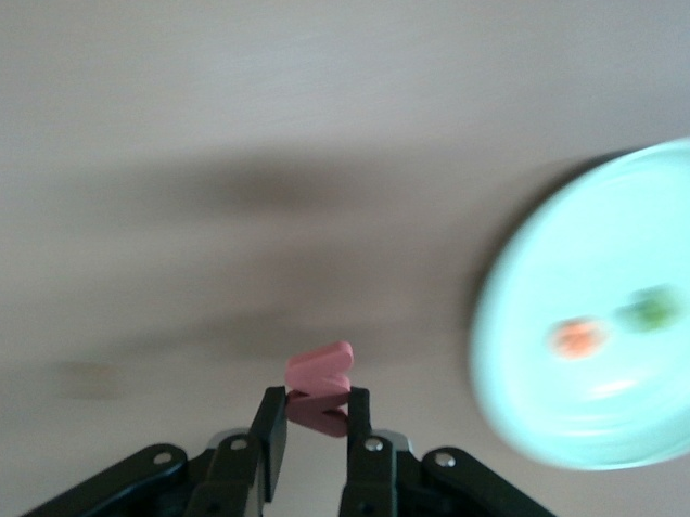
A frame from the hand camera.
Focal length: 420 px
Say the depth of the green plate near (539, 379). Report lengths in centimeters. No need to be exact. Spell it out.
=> twenty-six centimetres
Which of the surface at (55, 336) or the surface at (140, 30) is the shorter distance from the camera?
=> the surface at (140, 30)
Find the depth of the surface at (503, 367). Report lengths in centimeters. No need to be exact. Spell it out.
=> twenty-five centimetres
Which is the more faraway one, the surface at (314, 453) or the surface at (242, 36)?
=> the surface at (314, 453)
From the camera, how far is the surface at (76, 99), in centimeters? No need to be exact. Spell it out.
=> twenty centimetres
